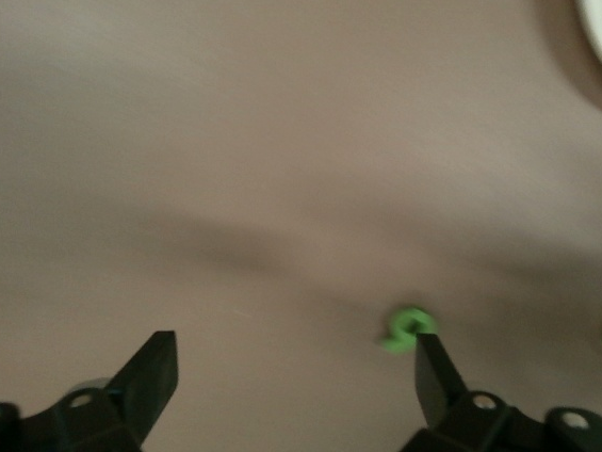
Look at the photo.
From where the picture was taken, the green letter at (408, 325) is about 0.26 m away.
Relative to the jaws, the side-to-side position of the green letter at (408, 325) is 0.07 m to the right.
